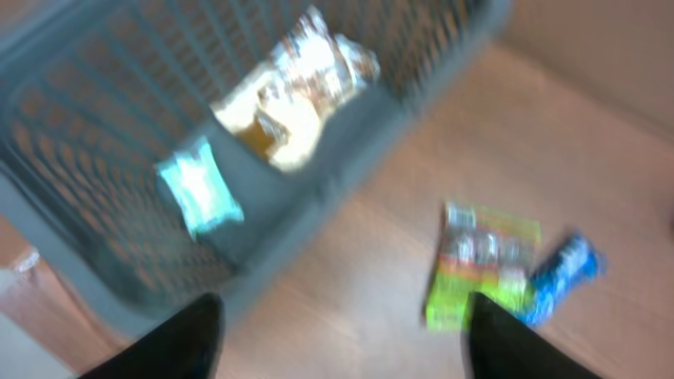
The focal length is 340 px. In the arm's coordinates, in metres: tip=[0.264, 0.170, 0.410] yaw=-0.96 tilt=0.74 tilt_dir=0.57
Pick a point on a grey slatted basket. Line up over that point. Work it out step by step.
Grey slatted basket: pixel (118, 67)
Spot straight below the gripper: (326, 294)
Error right in the picture ≈ -0.212 m
Error up in the picture ≈ 0.215 m
Picture right, in the arm's axes = (cos(yaw), sin(yaw)) = (cos(-0.96), sin(-0.96)) = (0.574, -0.819)
Picture up, in the arm's axes = (-sin(yaw), cos(yaw)) = (0.819, 0.574)
Move = error right · picture right + error up · picture up = -0.212 · (0.574, -0.819) + 0.215 · (0.819, 0.574) = (0.054, 0.297) m
New position = tip + move = (0.264, 0.170) + (0.054, 0.297) = (0.318, 0.467) m
Distance to move = √(0.054² + 0.297²) = 0.302 m
Lined up already (within 0.02 m)? 0.302 ≥ 0.02, so no
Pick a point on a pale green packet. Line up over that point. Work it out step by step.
Pale green packet: pixel (191, 175)
Spot straight below the gripper: (326, 294)
Error right in the picture ≈ -0.197 m
Error up in the picture ≈ 0.162 m
Picture right, in the arm's axes = (cos(yaw), sin(yaw)) = (cos(-0.96), sin(-0.96)) = (0.574, -0.819)
Picture up, in the arm's axes = (-sin(yaw), cos(yaw)) = (0.819, 0.574)
Move = error right · picture right + error up · picture up = -0.197 · (0.574, -0.819) + 0.162 · (0.819, 0.574) = (0.020, 0.254) m
New position = tip + move = (0.264, 0.170) + (0.020, 0.254) = (0.284, 0.424) m
Distance to move = √(0.020² + 0.254²) = 0.255 m
Lined up already (within 0.02 m)? 0.255 ≥ 0.02, so no
